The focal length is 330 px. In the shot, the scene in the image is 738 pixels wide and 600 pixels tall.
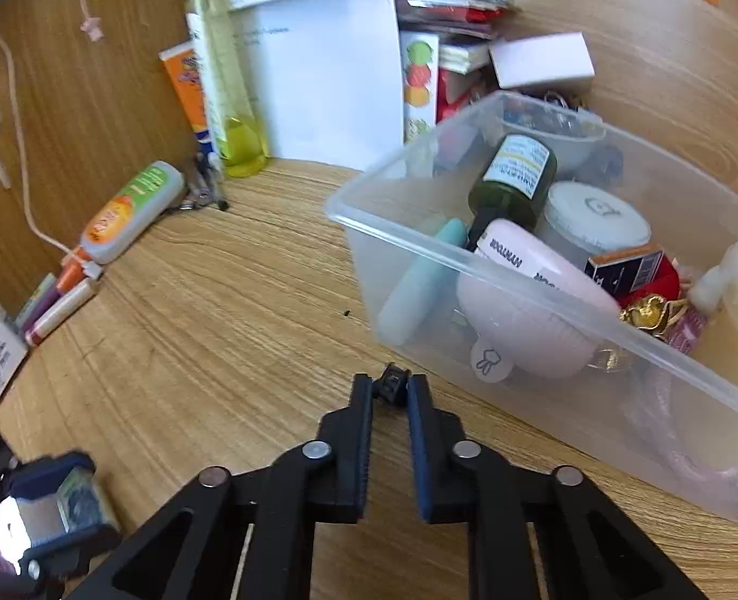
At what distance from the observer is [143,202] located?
0.743ft

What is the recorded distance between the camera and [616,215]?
0.138 meters

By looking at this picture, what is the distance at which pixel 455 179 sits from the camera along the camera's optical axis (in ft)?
0.508

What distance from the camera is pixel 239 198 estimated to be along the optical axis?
0.248 metres

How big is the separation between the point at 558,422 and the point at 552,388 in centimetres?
2.4

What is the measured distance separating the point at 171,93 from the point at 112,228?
15.1cm

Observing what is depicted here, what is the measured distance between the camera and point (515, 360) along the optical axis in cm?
9.1

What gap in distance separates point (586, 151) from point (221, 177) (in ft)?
0.958

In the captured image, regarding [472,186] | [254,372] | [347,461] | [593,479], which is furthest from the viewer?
[472,186]

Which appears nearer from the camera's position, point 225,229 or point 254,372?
point 254,372

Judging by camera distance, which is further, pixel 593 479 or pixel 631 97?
pixel 631 97

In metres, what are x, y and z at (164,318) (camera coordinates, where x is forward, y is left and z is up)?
(0.174, 0.124, -0.011)

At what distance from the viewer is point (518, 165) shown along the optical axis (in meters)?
0.154

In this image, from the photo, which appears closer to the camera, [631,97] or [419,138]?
[419,138]

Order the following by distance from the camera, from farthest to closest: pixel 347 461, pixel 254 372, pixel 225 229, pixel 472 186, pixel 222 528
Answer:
pixel 225 229
pixel 472 186
pixel 254 372
pixel 347 461
pixel 222 528

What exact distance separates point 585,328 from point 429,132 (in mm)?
102

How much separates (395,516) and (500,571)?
0.072m

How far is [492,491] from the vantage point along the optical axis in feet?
0.194

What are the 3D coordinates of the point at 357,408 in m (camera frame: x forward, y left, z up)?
(0.096, 0.004, -0.033)

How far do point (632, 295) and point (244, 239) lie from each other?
0.757 ft

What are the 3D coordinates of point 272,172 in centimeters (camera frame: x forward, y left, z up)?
(26.9, 8.6, 11.1)

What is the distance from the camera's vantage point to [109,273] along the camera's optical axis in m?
0.210

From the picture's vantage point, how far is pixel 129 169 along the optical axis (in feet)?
0.810
